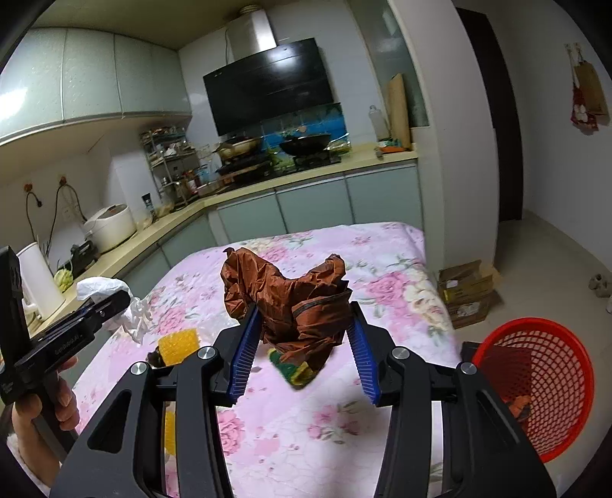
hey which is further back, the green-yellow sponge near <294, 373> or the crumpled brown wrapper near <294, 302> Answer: The green-yellow sponge.
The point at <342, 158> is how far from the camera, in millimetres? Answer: 1257 millimetres.
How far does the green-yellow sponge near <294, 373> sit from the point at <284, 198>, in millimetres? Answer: 1053 millimetres.
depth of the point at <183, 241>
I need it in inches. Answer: 41 inches.
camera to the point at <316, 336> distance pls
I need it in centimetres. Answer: 10 centimetres.
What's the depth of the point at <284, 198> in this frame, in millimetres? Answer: 1197 millimetres.
